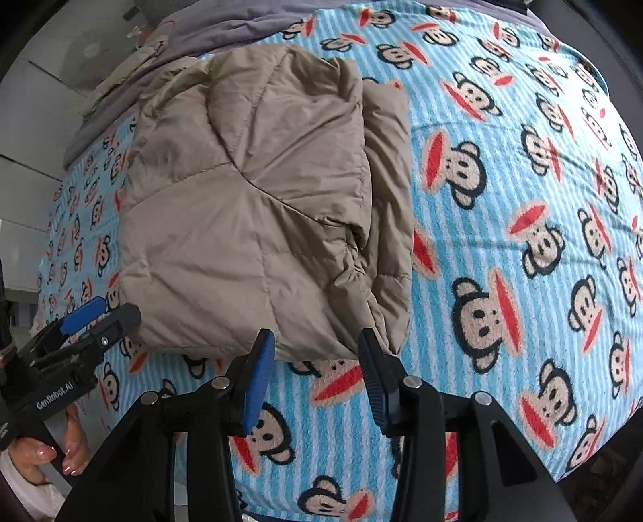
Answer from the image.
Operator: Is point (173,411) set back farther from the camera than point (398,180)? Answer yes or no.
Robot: no
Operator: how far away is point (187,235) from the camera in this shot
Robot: 153 mm
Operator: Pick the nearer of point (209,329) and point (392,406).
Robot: point (392,406)
